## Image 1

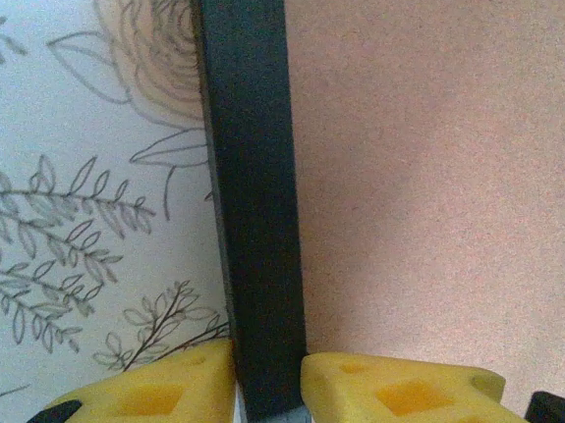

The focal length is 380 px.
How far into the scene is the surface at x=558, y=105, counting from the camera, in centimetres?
11.0 cm
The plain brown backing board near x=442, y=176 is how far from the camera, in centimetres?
10.3 cm
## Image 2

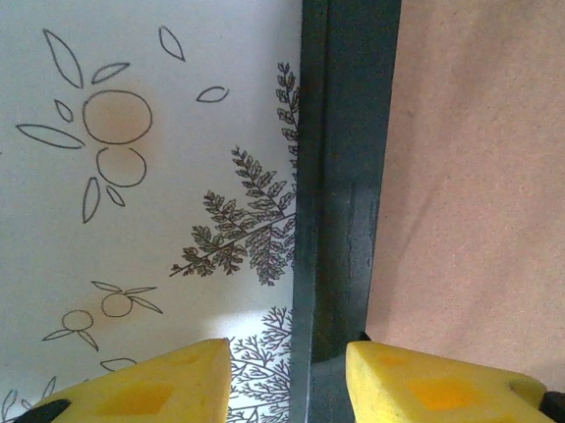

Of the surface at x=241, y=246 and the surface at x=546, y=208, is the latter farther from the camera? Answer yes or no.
Yes
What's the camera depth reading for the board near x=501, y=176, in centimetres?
10.8 cm
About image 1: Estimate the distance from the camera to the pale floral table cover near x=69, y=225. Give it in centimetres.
8.0 cm
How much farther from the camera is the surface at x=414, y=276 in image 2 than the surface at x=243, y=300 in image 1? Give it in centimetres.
2.9 cm
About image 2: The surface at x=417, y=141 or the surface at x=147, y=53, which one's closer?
The surface at x=147, y=53
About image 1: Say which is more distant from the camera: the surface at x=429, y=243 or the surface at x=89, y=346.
The surface at x=429, y=243
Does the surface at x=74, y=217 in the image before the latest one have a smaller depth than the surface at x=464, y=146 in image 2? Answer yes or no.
Yes
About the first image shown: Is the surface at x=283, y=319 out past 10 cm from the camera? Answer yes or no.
No
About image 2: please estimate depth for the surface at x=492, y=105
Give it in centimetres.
10.0 cm
